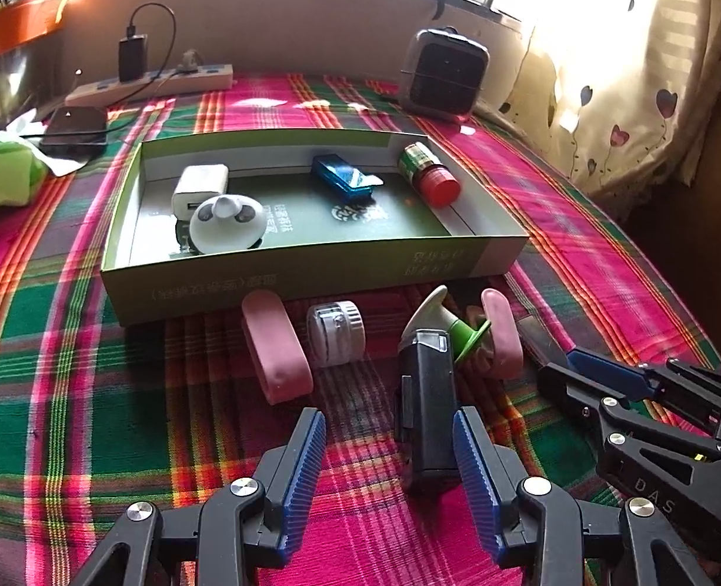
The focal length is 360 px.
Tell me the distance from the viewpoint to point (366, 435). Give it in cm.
14.2
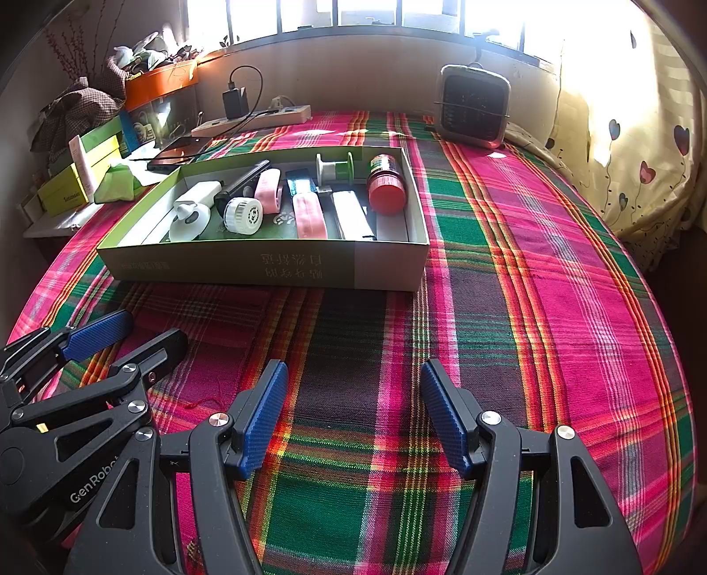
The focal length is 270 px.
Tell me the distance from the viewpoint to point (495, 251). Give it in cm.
18.2
